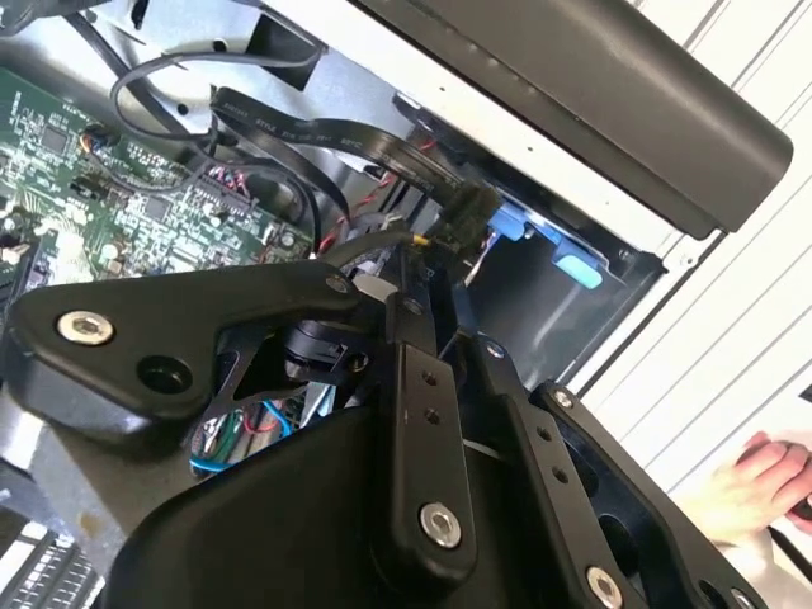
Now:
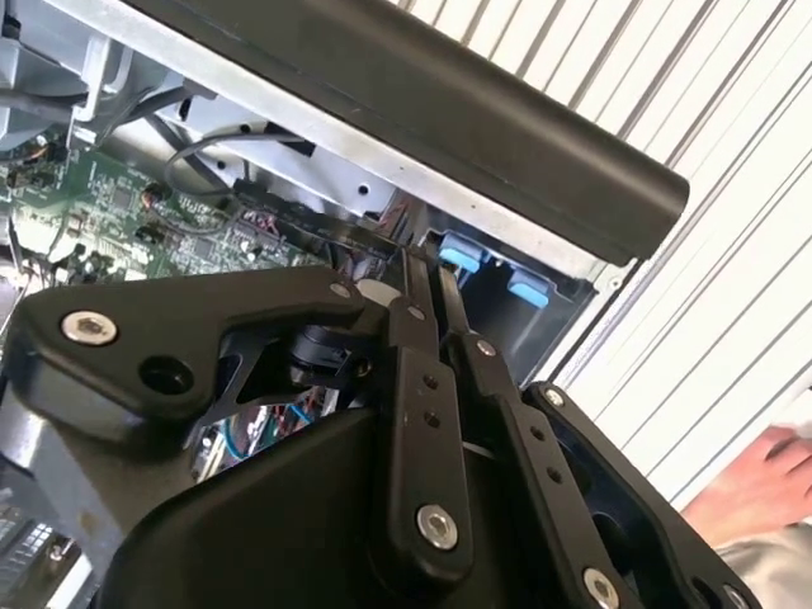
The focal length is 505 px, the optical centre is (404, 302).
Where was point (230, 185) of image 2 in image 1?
[194, 133]
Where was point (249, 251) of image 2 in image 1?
[213, 216]
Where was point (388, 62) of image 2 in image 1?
out of view
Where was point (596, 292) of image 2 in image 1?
[665, 271]
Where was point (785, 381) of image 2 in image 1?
[783, 385]
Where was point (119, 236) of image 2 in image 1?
[50, 188]
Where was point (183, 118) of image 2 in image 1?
[136, 26]
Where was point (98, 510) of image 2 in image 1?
on the gripper
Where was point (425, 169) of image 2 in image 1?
[474, 93]
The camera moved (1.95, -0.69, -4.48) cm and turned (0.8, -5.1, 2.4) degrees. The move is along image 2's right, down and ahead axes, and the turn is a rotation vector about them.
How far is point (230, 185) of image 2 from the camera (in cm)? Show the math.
Match in image 1: (194, 133)
Lens distortion: small
With the camera's turn undone = (194, 133) rotated by (-0.8, 5.1, -2.4) degrees = (239, 154)
Disparity in y = 154 - 185 = -31 px
Pixels from centre = 154 - 302 = -148 px
Depth = (focal length · move down - pixels from centre · move ahead) / disparity = (505 · (-0.69) - (-148) · (-4.48)) / (-31) = (-348.45 - 663.04) / (-31) = -1011.49 / (-31) = 32.6 cm
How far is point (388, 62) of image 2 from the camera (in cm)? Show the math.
Match in image 1: out of view, so can't triangulate
Depth by eye ≈ 15.7 cm
